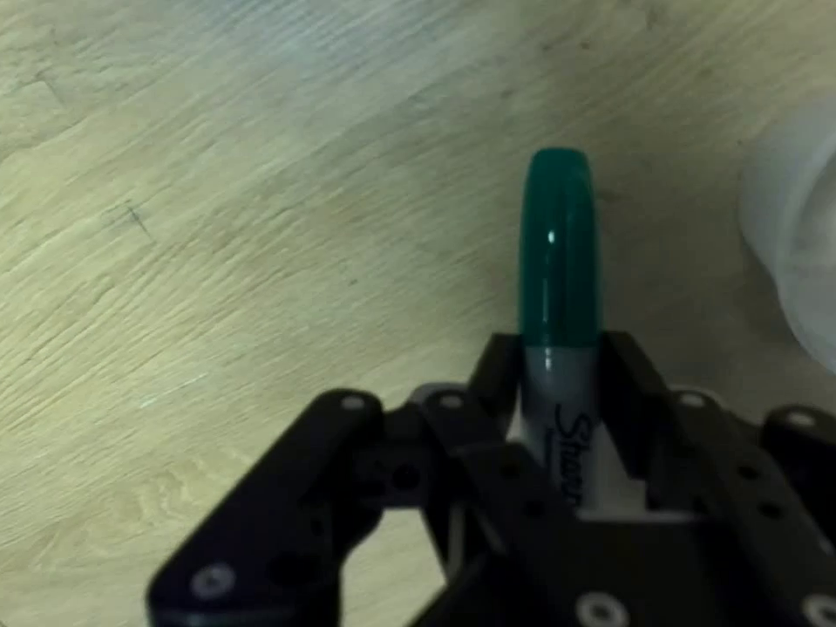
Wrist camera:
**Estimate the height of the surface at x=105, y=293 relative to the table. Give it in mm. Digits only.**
0

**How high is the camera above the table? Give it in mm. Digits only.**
280

